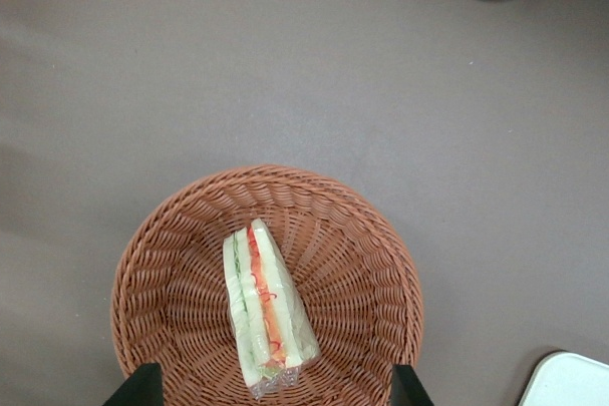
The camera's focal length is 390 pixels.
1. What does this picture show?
A wrapped sandwich lies in a round brown woven basket on a plain grey surface.
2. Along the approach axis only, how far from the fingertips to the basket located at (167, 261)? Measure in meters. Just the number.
0.224
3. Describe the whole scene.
The view looks down on a plain grey surface with a round, reddish-brown woven basket holding a sandwich in clear wrapping. Two dark gripper tips show at the bottom edge. Part of a pale object with a rounded corner is visible at the lower right.
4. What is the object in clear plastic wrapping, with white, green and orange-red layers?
A sandwich
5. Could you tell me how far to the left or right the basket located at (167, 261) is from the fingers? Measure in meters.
left by 0.127
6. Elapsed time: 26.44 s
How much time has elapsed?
26.44 s
